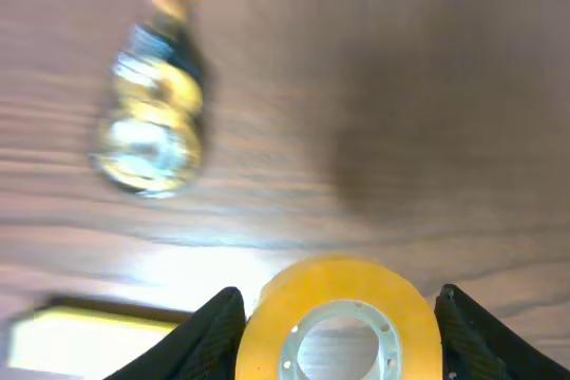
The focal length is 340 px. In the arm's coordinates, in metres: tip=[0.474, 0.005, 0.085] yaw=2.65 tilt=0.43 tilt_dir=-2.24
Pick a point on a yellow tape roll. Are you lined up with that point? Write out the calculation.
Yellow tape roll: pixel (339, 280)
Going straight down, the gripper lands at: (321, 252)
Gap right in the picture ≈ 0.000 m
Gap up in the picture ≈ 0.013 m, after correcting for the viewing angle (in raw pixels, the point is below the landing spot)
Picture right, in the arm's axes = (cos(yaw), sin(yaw)) = (cos(2.65), sin(2.65)) = (-0.882, 0.472)
Picture up, in the arm's axes = (-sin(yaw), cos(yaw)) = (-0.472, -0.882)
Move = gap right · picture right + gap up · picture up = 0.000 · (-0.882, 0.472) + 0.013 · (-0.472, -0.882) = (-0.006, -0.011) m
Goal = tip + move = (0.474, 0.005) + (-0.006, -0.011) = (0.468, -0.006) m
Distance to move = √((-0.006)² + (-0.011)²) = 0.013 m
Lined up (within 0.02 m)? 0.013 < 0.02, so yes
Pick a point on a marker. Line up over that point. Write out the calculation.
Marker: pixel (84, 333)
Going straight down, the gripper lands at: (321, 252)
Gap right in the picture ≈ -0.114 m
Gap up in the picture ≈ -0.036 m
Picture right, in the arm's axes = (cos(yaw), sin(yaw)) = (cos(2.65), sin(2.65)) = (-0.882, 0.472)
Picture up, in the arm's axes = (-sin(yaw), cos(yaw)) = (-0.472, -0.882)
Move = gap right · picture right + gap up · picture up = -0.114 · (-0.882, 0.472) + (-0.036) · (-0.472, -0.882) = (0.118, -0.022) m
Goal = tip + move = (0.474, 0.005) + (0.118, -0.022) = (0.592, -0.017) m
Distance to move = √(0.118² + (-0.022)²) = 0.120 m
Lined up to begin with (within 0.02 m)? 0.120 ≥ 0.02, so no
